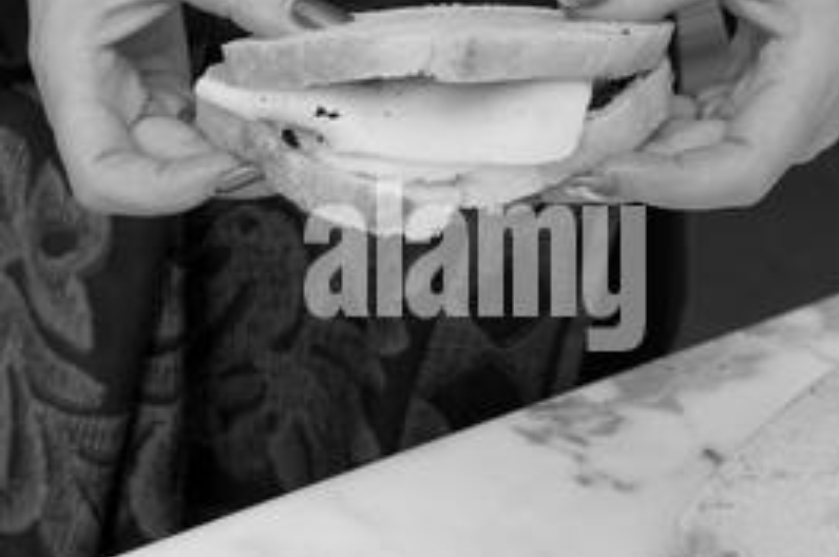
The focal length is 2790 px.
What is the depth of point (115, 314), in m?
0.989
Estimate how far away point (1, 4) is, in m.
0.967
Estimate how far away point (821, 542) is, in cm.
94.2
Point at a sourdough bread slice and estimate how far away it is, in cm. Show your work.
Pixel: (454, 197)
Edges: (220, 147), (663, 121)
Apparent span = sqrt((663 - 220)**2 + (147 - 121)**2) = 444 px
Actual span ~ 14.7 cm
Distance = focal length * actual span / apparent span = 2790 * 14.7 / 444 = 92.4 cm
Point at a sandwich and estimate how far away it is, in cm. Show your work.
Pixel: (438, 109)
Edges: (204, 128), (672, 90)
Apparent span = sqrt((672 - 204)**2 + (128 - 90)**2) = 470 px
Actual span ~ 15.4 cm
Distance = focal length * actual span / apparent span = 2790 * 15.4 / 470 = 91.4 cm
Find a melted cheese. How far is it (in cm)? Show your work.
Pixel: (425, 118)
Edges: (201, 93), (580, 128)
Apparent span = sqrt((580 - 201)**2 + (128 - 93)**2) = 381 px
Actual span ~ 12.4 cm
Distance = focal length * actual span / apparent span = 2790 * 12.4 / 381 = 90.8 cm
